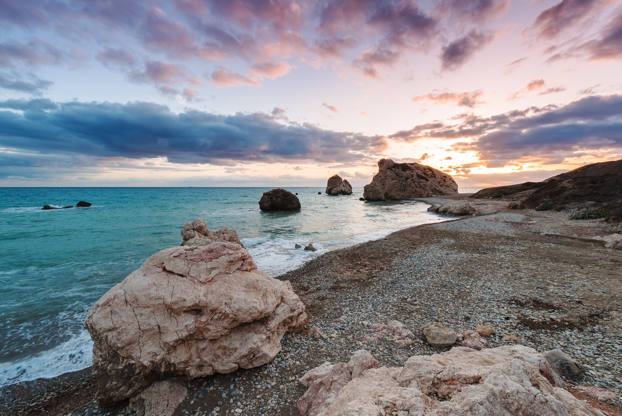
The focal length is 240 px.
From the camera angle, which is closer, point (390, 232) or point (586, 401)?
point (586, 401)

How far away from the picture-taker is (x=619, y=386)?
486 cm

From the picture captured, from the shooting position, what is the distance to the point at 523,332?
7363 millimetres

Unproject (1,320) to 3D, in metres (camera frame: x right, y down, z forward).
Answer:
(-12.95, 4.70, 10.18)

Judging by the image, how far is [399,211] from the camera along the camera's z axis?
161ft

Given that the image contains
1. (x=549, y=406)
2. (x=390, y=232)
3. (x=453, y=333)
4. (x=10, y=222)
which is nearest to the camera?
(x=549, y=406)

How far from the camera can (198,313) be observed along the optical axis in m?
6.35

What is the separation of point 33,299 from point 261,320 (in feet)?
43.1

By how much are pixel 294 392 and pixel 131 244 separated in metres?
23.3

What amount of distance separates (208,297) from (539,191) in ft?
188

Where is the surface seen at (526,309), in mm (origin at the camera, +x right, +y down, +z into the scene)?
(7720, 3637, 8703)

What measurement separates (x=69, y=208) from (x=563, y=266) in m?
83.8

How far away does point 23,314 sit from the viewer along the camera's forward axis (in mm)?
10617

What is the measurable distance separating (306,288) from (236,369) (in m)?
6.39

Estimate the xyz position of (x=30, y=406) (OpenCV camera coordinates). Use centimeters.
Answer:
(-736, 521, 638)

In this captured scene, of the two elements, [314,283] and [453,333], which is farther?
[314,283]

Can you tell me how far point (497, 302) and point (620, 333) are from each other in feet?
9.71

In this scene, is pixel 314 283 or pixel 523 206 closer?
pixel 314 283

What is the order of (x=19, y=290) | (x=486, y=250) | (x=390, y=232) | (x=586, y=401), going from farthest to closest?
(x=390, y=232), (x=486, y=250), (x=19, y=290), (x=586, y=401)

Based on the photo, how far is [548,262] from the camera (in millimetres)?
13336

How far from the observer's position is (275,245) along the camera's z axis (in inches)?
891

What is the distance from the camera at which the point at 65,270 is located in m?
15.9

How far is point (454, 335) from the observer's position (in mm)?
7027
